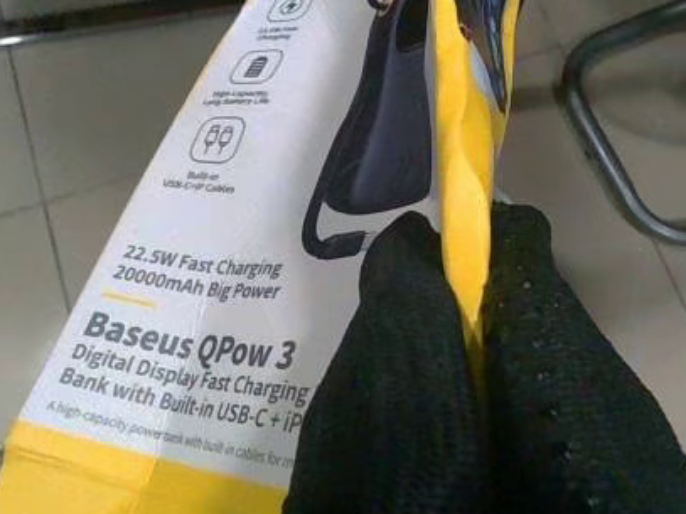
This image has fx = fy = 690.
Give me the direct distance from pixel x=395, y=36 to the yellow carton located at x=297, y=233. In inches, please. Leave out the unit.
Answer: 1.9
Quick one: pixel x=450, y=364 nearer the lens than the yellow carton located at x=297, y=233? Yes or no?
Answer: Yes
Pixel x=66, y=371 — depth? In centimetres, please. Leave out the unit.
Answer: 14.7
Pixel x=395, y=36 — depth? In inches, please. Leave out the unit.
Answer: 5.7
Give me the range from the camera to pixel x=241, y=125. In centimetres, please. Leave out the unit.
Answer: 16.8
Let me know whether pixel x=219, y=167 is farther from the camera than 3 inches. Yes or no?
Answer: Yes
